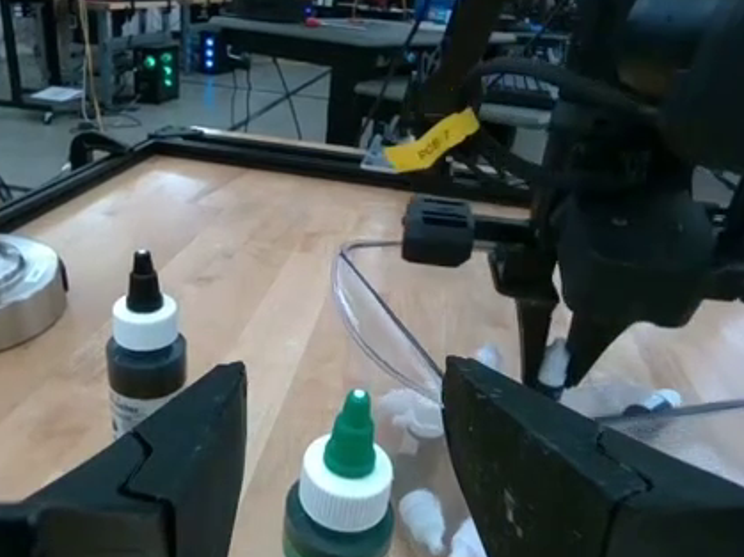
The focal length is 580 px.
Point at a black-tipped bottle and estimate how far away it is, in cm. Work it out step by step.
Location: (146, 350)
Edges: (109, 344), (185, 344)
Span in the image = 185 - 109 = 76 px
Real span ≈ 3.2 cm
Depth = focal length × real span / span in the image = 580 × 3.2 / 76 = 24.4 cm
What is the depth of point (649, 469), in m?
0.06
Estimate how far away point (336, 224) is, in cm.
59.1
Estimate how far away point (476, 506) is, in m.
0.09
